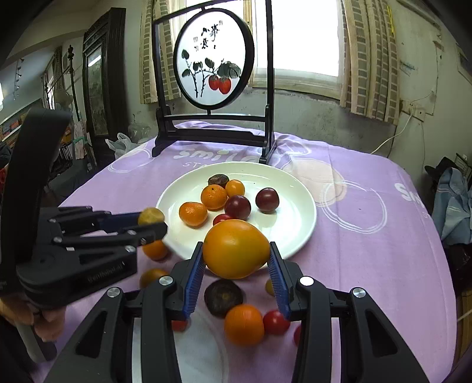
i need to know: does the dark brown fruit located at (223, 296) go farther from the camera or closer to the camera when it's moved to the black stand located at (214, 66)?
Farther
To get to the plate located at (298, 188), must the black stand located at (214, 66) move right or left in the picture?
Right
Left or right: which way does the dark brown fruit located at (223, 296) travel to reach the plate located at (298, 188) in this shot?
Right
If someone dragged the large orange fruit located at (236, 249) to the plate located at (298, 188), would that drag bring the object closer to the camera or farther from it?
Farther
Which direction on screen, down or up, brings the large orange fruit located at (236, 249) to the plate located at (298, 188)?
Up
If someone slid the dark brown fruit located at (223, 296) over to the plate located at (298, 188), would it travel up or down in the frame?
Up
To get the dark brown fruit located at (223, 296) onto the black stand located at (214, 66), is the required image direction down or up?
Up
